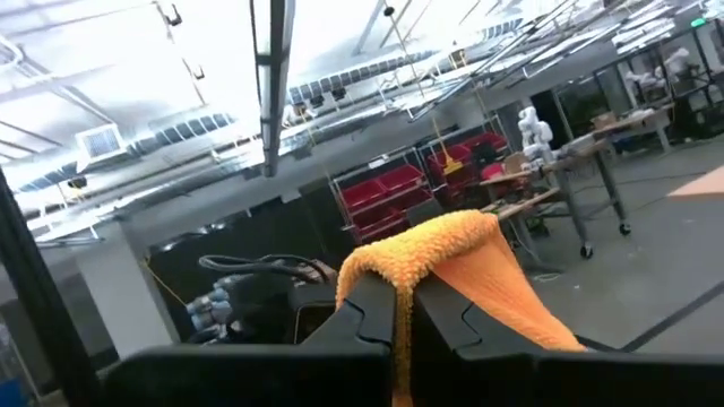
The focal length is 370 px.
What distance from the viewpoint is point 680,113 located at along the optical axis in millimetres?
4524

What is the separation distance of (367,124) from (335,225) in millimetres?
1383

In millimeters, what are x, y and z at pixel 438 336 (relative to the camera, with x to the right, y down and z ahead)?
(13, 24, 66)

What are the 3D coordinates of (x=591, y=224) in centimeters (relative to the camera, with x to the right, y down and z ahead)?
(248.5, 21.0, 399.3)

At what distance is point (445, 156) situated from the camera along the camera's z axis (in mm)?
4410

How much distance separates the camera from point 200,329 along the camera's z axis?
8.829 feet

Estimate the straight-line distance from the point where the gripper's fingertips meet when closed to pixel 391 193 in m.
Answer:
4.200

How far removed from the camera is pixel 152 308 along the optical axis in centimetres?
433.7

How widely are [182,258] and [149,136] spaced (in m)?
1.359

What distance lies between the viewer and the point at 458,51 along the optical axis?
15.862ft

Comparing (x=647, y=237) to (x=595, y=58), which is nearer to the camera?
(x=647, y=237)

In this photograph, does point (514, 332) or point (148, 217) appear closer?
point (514, 332)

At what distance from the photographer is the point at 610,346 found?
84.68 inches

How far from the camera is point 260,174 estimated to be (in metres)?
4.549

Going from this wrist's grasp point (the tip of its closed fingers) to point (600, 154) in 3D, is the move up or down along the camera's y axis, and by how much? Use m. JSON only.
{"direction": "up", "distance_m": 0.498}

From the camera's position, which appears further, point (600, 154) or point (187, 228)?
point (187, 228)

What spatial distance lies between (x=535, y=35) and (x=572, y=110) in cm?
109.7

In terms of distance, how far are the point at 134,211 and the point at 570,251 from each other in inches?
191.48

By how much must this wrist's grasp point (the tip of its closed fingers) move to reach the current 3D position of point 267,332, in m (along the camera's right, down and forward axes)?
(-0.099, 0.099, 0.229)

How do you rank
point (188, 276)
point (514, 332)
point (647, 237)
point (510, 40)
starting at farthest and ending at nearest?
1. point (510, 40)
2. point (188, 276)
3. point (647, 237)
4. point (514, 332)

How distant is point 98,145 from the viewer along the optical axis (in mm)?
3595

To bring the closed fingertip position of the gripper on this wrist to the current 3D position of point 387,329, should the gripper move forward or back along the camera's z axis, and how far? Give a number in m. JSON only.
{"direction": "back", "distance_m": 0.046}

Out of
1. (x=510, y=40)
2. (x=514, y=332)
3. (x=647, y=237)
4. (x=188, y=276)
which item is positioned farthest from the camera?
(x=510, y=40)

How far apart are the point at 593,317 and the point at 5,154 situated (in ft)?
17.164

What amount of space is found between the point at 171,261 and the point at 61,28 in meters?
2.402

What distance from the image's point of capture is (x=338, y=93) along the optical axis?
465.9 cm

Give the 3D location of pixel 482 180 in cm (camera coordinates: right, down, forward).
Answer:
(135.4, -28.3, 419.0)
